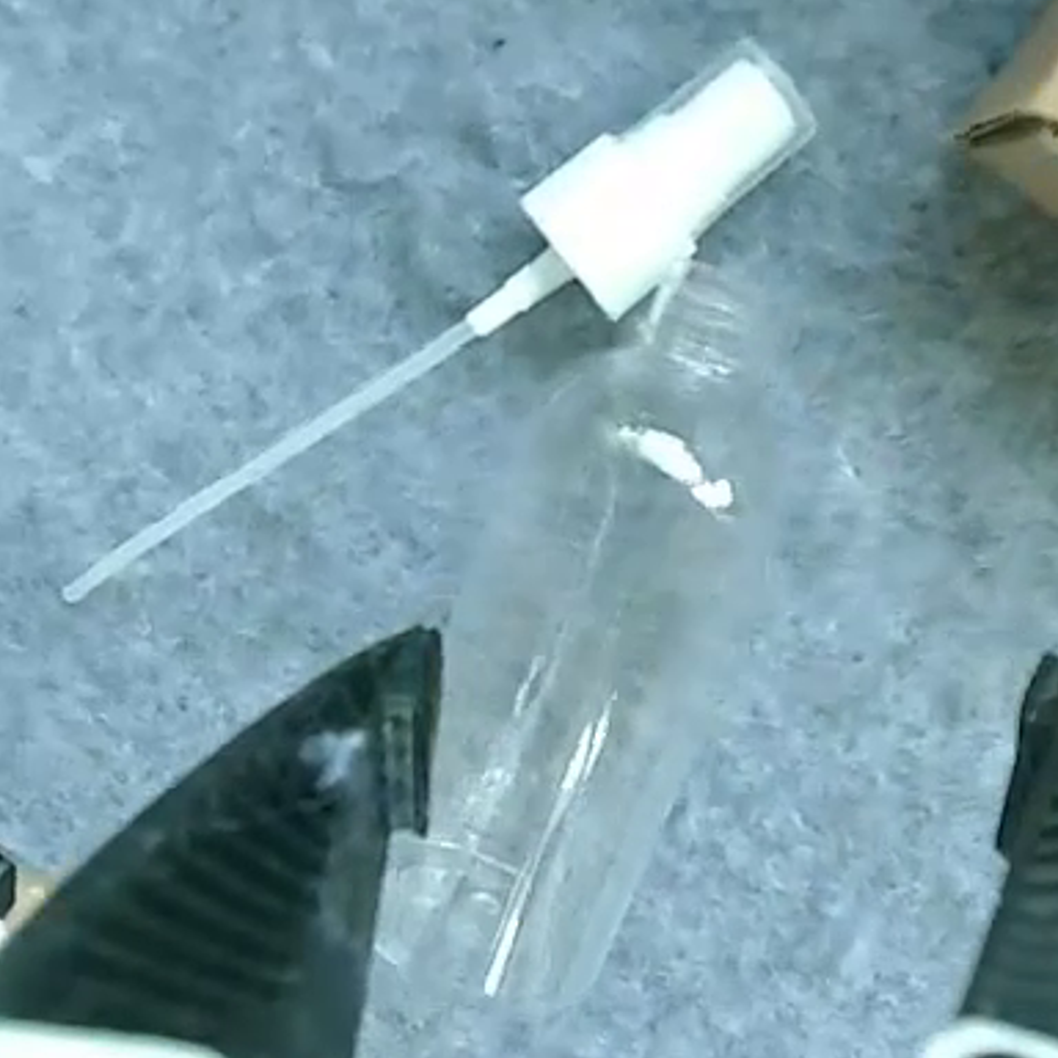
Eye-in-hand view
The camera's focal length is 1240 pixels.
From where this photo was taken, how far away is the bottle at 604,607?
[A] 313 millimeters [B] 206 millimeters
[B]
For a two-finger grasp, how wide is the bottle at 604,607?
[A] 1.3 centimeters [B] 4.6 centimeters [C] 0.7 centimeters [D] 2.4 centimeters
[B]
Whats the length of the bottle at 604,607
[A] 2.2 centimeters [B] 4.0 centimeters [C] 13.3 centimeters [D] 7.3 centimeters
[C]
